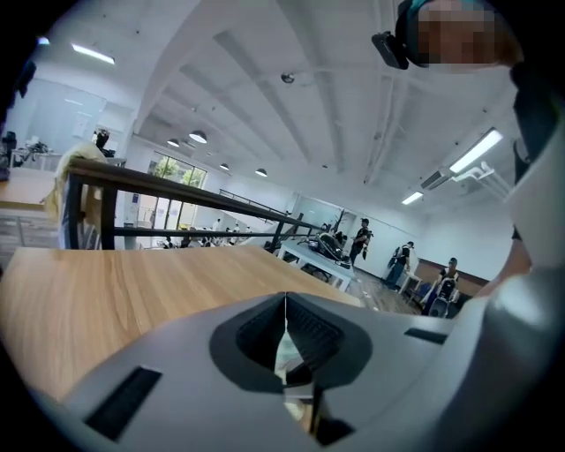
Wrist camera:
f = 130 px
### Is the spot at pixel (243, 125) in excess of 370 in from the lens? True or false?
false

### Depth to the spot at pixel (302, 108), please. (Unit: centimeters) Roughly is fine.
The camera is 263 cm from the spot at pixel (302, 108).

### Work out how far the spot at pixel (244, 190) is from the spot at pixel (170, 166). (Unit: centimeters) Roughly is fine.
Roughly 363 cm in a straight line.

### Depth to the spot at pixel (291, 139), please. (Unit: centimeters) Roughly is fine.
405 cm, roughly.

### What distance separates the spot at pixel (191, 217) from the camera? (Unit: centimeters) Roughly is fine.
Close to 580 cm.

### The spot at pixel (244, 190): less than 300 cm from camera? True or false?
false

